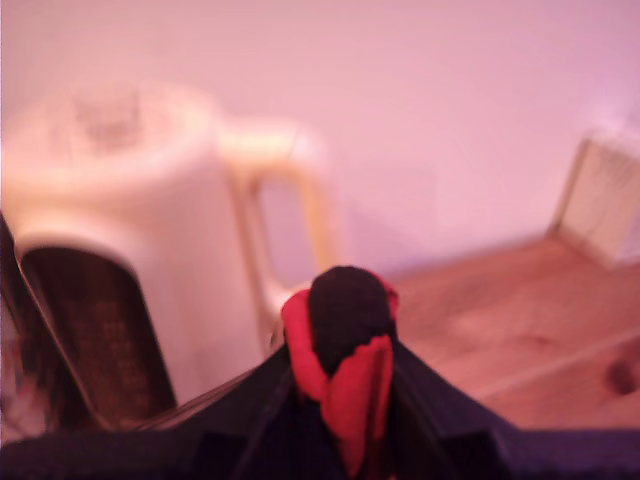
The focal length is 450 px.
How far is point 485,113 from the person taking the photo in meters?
0.47

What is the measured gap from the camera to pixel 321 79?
1.300ft

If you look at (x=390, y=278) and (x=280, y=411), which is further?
(x=390, y=278)

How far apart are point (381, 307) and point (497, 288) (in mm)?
496

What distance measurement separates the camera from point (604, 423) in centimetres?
39.5

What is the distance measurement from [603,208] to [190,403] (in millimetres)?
520

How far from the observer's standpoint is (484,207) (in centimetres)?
54.6

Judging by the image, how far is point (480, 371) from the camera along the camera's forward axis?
0.45 meters

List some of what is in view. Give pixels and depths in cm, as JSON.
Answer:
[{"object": "footbag", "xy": [342, 344], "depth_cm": 9.5}]

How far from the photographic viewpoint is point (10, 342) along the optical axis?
31.7 cm

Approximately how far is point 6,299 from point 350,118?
1.019ft

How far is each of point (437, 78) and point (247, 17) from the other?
188 millimetres

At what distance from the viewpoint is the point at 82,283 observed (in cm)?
26.7

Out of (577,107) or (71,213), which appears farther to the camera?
(577,107)

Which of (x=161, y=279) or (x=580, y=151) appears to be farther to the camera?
(x=580, y=151)

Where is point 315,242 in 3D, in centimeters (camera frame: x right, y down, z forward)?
(-0.5, -0.1, 31.0)

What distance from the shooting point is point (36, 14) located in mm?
308

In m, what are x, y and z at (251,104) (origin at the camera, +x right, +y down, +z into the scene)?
(-0.061, -0.119, 0.386)
